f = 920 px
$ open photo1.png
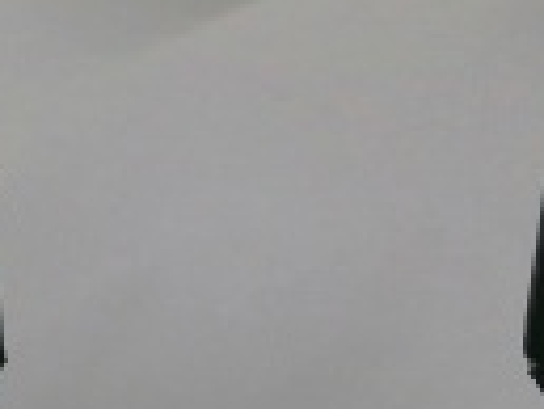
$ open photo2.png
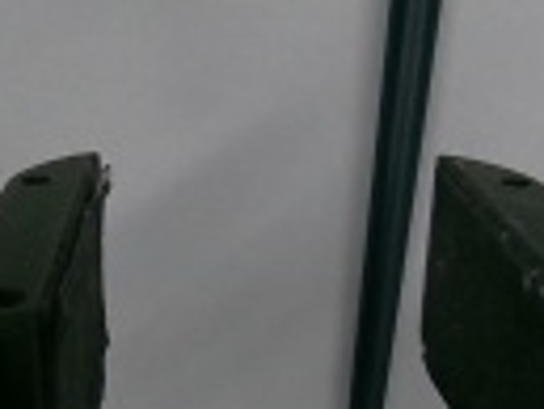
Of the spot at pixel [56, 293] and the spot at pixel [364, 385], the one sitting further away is the spot at pixel [364, 385].
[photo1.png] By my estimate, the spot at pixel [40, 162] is 9.2 in from the camera.
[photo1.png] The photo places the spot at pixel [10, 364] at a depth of 7.5 in.
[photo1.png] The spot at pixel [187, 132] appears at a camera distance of 9.9 in.
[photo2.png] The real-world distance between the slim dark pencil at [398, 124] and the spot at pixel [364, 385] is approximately 1.6 in.
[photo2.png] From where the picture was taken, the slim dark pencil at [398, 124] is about 5.6 in away.
